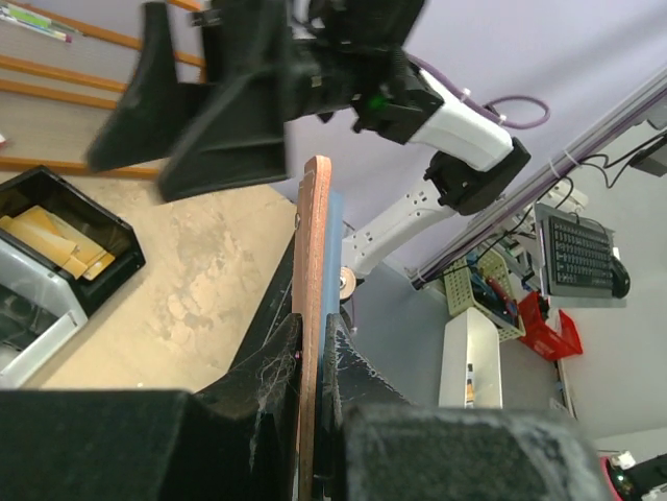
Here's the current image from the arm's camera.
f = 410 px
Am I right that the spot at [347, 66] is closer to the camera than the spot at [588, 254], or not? yes
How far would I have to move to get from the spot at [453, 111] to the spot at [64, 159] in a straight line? They're about 61.3 centimetres apart.
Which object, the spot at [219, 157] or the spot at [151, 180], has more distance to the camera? The spot at [151, 180] lies farther out.
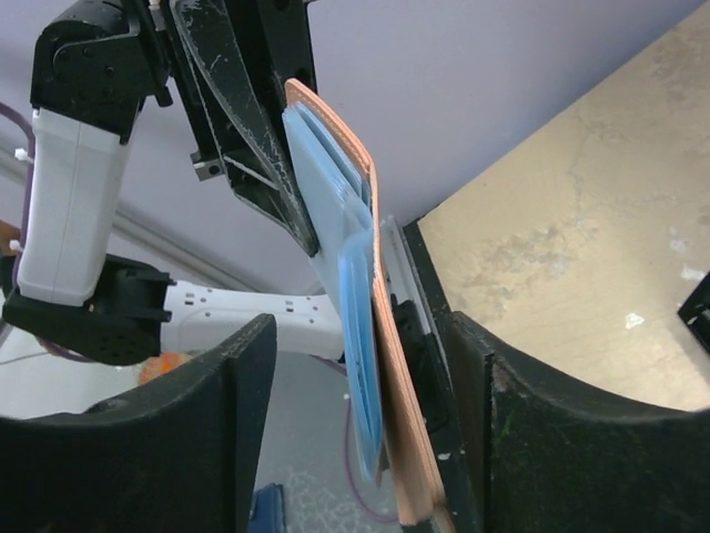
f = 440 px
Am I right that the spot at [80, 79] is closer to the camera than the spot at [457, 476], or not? yes
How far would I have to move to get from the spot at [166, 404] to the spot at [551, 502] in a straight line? They're about 6.3 centimetres apart.
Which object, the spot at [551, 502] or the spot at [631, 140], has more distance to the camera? The spot at [631, 140] lies farther out.
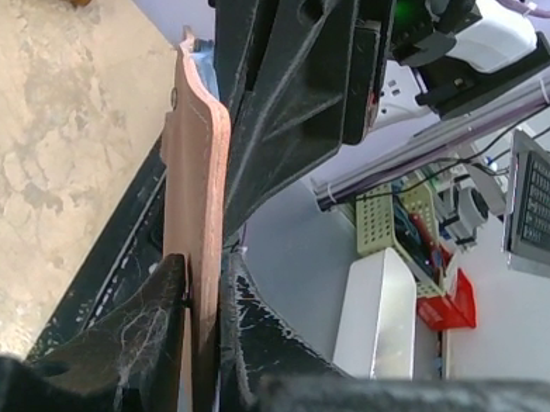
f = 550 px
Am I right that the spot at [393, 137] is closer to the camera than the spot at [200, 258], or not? no
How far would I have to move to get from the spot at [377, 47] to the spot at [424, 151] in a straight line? They're about 76.5 centimetres apart.
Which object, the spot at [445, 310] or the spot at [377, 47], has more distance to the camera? The spot at [445, 310] lies farther out.
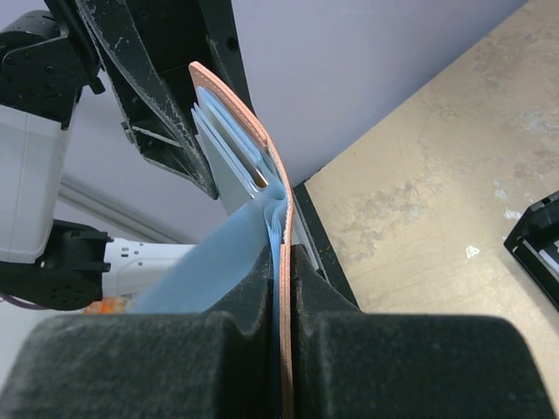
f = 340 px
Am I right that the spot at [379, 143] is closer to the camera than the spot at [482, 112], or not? no
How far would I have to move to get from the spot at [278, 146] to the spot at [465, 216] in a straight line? They're about 39.1 centimetres apart.
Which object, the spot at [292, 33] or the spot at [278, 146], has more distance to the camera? The spot at [278, 146] lies farther out.
